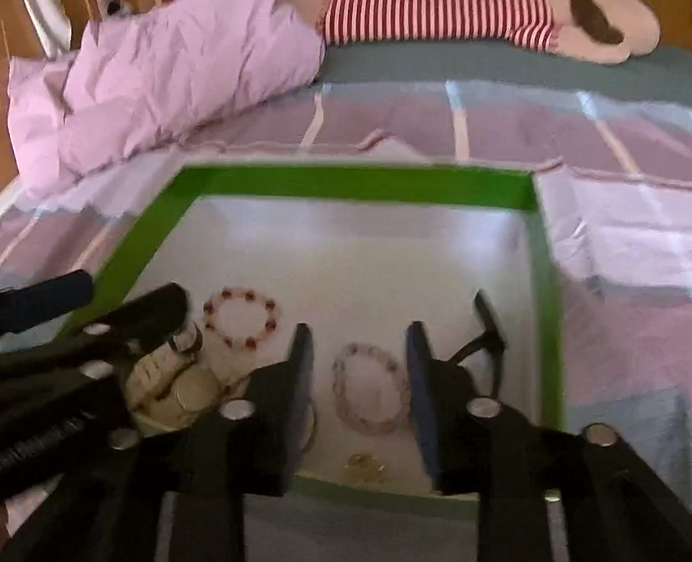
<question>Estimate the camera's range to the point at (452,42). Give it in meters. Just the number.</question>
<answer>0.685</answer>
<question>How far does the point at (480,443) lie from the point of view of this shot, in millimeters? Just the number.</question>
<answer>73</answer>
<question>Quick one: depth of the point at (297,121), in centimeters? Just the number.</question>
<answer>48.4</answer>
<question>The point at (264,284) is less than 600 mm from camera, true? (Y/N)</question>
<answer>Y</answer>
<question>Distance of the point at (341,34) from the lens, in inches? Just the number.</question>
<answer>28.5</answer>
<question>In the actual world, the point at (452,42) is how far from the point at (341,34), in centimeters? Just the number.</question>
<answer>24.0</answer>
